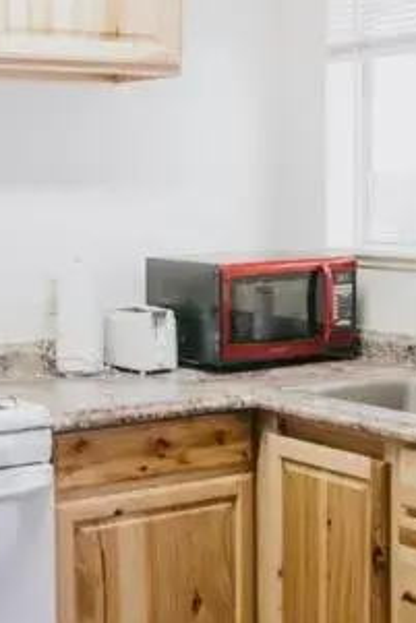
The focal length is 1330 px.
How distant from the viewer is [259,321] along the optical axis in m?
3.54

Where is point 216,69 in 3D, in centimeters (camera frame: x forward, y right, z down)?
(388, 2, -71)

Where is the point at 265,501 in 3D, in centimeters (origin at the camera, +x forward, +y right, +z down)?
(318, 14, 46)

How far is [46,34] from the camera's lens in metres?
3.14

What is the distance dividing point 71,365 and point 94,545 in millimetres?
657

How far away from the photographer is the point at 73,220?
11.9 ft

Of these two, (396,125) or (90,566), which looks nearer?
(90,566)

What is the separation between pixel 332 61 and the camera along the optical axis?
12.8ft

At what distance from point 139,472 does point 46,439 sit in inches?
11.5

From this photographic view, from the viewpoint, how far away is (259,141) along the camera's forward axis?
400 centimetres

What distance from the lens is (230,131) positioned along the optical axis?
12.9ft

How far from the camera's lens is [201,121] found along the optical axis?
3.87m

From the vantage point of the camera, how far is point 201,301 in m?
3.50

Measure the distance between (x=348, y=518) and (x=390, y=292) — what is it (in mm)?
962

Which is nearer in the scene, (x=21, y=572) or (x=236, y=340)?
(x=21, y=572)

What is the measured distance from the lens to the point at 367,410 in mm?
2956

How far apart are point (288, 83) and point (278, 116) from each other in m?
0.10

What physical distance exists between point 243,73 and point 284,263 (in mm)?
690

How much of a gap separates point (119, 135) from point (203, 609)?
4.40 ft

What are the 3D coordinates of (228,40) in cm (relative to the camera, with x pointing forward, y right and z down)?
(389, 6, -79)
